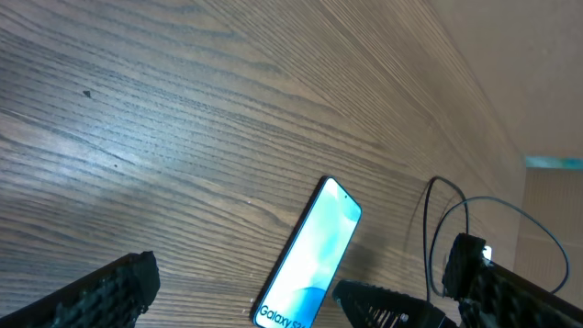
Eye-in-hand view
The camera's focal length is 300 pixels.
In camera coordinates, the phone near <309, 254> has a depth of 29.6 centimeters.
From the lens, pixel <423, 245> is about 47.3 centimeters away.
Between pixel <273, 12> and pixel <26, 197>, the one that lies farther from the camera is pixel <273, 12>.
